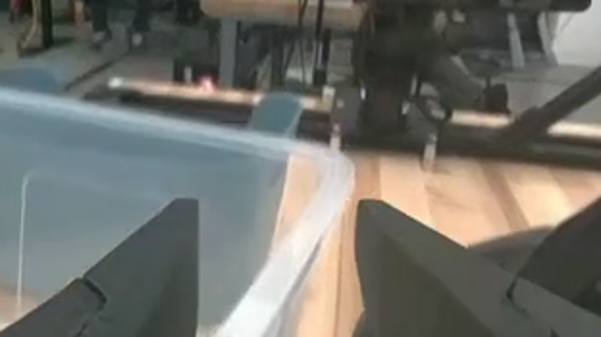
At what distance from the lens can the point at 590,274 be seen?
34.7 cm

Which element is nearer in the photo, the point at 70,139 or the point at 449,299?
the point at 449,299

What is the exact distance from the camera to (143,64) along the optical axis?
4189 mm

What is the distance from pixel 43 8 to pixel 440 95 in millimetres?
4410

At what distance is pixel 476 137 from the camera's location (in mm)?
749

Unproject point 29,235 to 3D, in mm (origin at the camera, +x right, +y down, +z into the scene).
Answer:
(-165, 41, 367)

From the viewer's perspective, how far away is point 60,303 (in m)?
0.066

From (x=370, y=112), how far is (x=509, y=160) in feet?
0.544

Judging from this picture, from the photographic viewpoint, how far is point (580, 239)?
0.343 meters

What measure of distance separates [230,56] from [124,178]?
1865mm

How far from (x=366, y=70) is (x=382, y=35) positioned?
0.163ft

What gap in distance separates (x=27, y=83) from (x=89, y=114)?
127mm

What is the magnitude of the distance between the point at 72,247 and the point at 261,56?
2036mm

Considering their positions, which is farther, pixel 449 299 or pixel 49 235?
pixel 49 235

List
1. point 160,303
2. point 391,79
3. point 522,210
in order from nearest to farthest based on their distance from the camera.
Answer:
point 160,303 < point 522,210 < point 391,79

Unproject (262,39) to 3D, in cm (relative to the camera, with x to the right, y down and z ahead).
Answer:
(-14.2, -47.7, 227.7)

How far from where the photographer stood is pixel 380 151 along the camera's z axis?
0.747 metres

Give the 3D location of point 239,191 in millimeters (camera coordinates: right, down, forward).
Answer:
(-31, 11, 314)

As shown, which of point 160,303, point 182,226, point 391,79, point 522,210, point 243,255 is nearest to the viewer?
point 160,303

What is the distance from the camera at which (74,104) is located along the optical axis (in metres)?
0.345

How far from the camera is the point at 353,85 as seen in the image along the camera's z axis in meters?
0.751

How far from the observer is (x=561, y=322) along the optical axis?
69 mm
